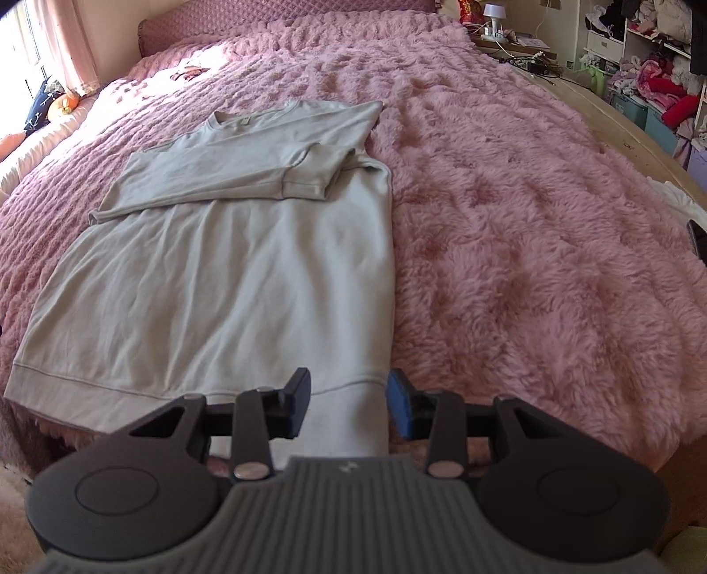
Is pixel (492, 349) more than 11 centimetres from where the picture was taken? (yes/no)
Yes.
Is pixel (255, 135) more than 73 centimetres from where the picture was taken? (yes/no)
No.
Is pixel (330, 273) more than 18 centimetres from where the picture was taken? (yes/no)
Yes.
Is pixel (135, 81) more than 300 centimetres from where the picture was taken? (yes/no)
No.
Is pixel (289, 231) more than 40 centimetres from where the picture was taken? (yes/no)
No.
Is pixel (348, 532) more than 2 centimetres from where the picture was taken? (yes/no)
Yes.
